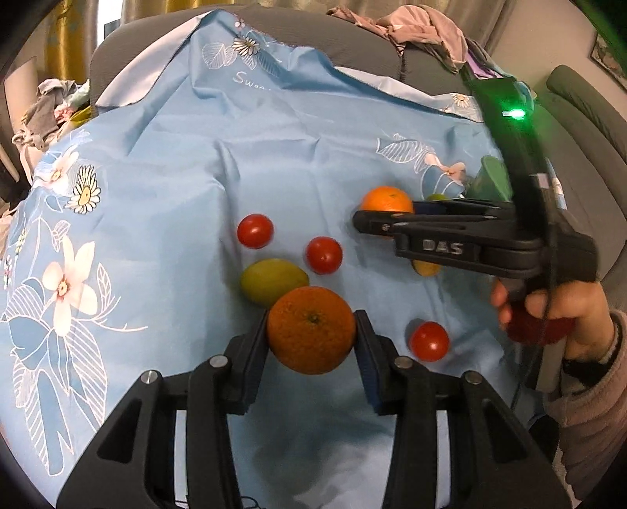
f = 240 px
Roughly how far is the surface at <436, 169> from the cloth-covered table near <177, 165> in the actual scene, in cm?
Around 30.9cm, point to point.

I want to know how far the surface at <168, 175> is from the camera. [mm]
It's 176mm away.

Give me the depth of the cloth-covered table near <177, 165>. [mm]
Around 186mm.

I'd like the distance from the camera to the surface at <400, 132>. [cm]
I'd estimate 37.7cm.

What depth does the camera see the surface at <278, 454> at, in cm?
About 10.0cm.

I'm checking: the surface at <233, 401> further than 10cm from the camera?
no

